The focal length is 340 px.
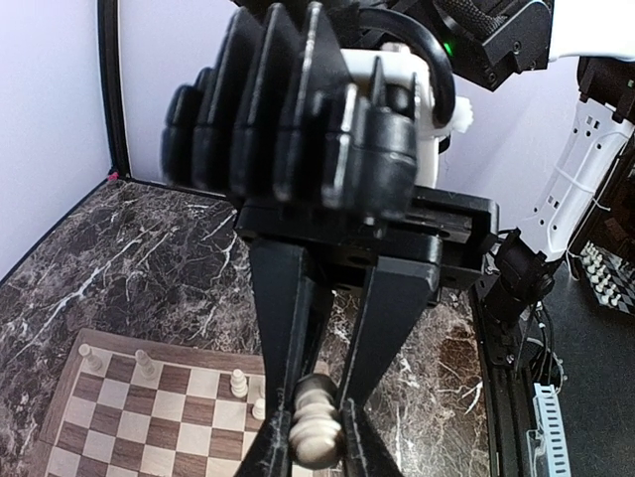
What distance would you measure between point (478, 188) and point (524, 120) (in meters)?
0.157

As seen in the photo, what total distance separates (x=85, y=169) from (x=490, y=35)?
0.704m

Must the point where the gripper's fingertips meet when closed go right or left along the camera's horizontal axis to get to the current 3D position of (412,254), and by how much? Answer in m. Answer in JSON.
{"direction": "right", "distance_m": 0.031}

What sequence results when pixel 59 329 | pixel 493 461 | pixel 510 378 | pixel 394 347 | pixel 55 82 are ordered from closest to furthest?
pixel 394 347 < pixel 493 461 < pixel 59 329 < pixel 510 378 < pixel 55 82

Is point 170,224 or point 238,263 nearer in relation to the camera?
point 238,263

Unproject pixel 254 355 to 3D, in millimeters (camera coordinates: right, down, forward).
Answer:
(-58, 122, 345)

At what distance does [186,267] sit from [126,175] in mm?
364

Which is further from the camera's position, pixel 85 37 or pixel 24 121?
pixel 85 37

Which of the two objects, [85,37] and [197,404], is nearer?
[197,404]

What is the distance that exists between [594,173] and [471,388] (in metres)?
0.296

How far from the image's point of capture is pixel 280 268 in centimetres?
11.7

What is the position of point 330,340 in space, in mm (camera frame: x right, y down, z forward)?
(27, 123, 407)

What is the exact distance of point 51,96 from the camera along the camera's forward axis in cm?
42.8

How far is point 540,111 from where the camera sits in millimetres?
476

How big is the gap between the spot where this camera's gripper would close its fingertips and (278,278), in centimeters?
4.9

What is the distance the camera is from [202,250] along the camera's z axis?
50.0cm

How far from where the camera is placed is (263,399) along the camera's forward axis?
305 mm

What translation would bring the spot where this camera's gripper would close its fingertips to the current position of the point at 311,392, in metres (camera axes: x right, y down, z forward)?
(-0.002, -0.005, 0.011)

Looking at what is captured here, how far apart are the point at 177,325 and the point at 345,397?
341 mm

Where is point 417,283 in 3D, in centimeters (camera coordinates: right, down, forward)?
(3.4, 1.4, 10.4)

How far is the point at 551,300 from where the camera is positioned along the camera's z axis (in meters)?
0.500

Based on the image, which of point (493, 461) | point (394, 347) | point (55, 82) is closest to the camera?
point (394, 347)

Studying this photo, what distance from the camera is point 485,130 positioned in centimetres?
52.1

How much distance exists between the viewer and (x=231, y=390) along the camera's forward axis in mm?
311

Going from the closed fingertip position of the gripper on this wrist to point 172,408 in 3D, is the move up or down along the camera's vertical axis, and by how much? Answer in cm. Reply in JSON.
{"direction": "down", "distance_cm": 10.9}

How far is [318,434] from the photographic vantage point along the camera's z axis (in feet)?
0.247

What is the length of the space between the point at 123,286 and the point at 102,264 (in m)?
0.062
